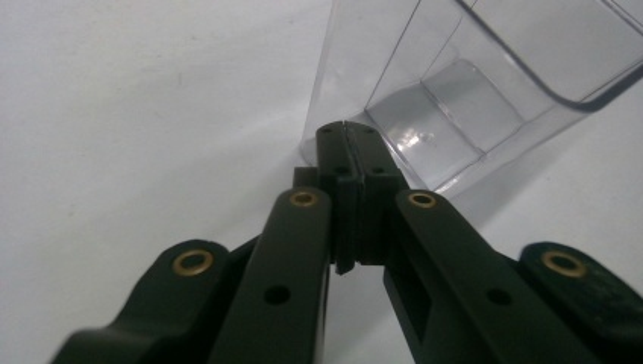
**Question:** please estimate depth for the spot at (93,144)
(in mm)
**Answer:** 137 mm.

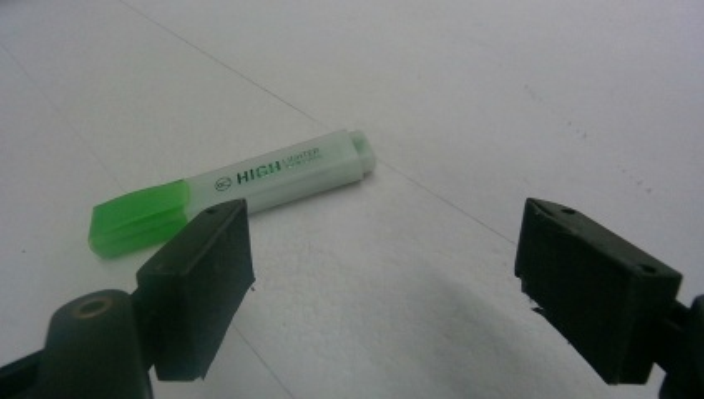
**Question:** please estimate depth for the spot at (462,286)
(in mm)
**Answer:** 131 mm.

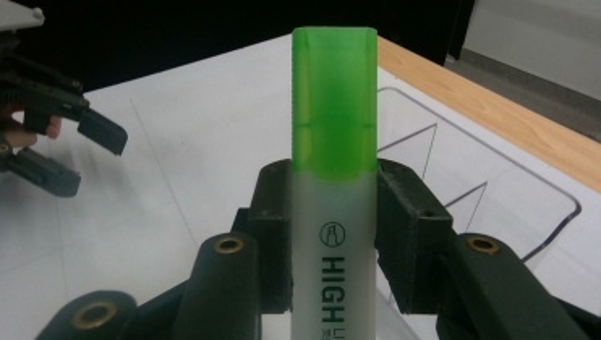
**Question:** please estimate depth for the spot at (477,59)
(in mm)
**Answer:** 1748 mm.

